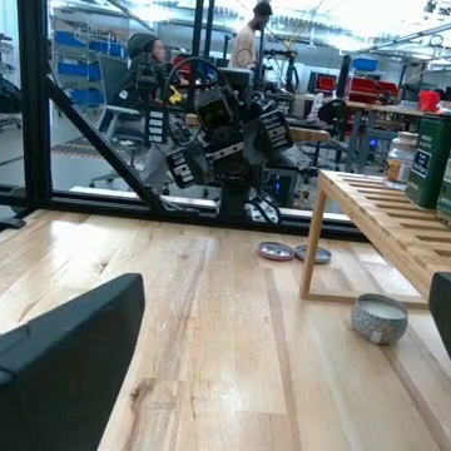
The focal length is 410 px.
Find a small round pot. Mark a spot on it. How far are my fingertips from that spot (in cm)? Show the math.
Where the fingertips would meet: at (288, 295), depth ~ 10.9 cm
Small round pot: at (378, 318), depth ~ 44.5 cm
Ahead = object depth - fingertip depth = 44.5 - 10.9 = 33.6 cm
Right of the fingertips ~ 13.2 cm
Down from the fingertips ~ 8.3 cm
Straight-line distance = sqrt(ahead**2 + right**2 + down**2) = sqrt(33.6**2 + 13.2**2 + 8.3**2) = 37.0 cm
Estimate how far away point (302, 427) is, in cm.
32.6
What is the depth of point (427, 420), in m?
0.352
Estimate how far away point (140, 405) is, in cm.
32.6
